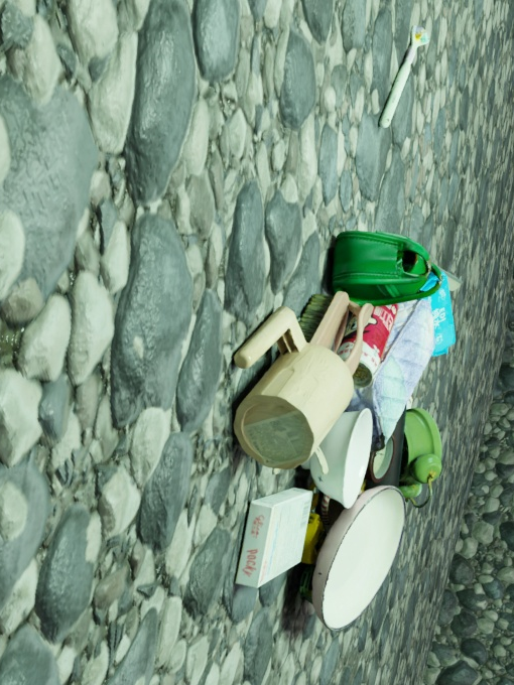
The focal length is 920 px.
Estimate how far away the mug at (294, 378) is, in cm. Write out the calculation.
Opposite edges: (287, 307), (287, 469)
True span parallel to the image plane ~ 15.1 cm
Span in the image = 469 - 307 = 162 px
Depth = focal length * true span / span in the image = 920 * 15.1 / 162 = 85.8 cm
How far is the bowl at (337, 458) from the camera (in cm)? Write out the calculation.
Opposite edges: (371, 414), (315, 487)
True span parallel to the image plane ~ 10.8 cm
Span in the image = sqrt((371 - 315)**2 + (487 - 414)**2) = 92 px
Depth = focal length * true span / span in the image = 920 * 10.8 / 92 = 108.0 cm
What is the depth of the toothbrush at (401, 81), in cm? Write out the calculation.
Opposite edges: (423, 28), (386, 128)
True span parallel to the image plane ~ 13.9 cm
Span in the image = sqrt((423 - 386)**2 + (128 - 28)**2) = 107 px
Depth = focal length * true span / span in the image = 920 * 13.9 / 107 = 119.5 cm
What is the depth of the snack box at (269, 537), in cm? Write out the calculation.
Opposite edges: (283, 490), (264, 584)
True span parallel to the image plane ~ 10.2 cm
Span in the image = sqrt((283 - 264)**2 + (584 - 490)**2) = 96 px
Depth = focal length * true span / span in the image = 920 * 10.2 / 96 = 97.8 cm
